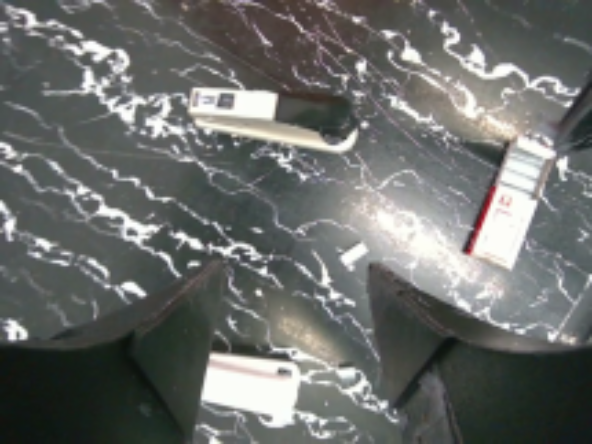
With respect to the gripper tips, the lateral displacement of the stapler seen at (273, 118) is two centimetres to the left.
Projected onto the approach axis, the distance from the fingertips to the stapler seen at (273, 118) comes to eighteen centimetres.
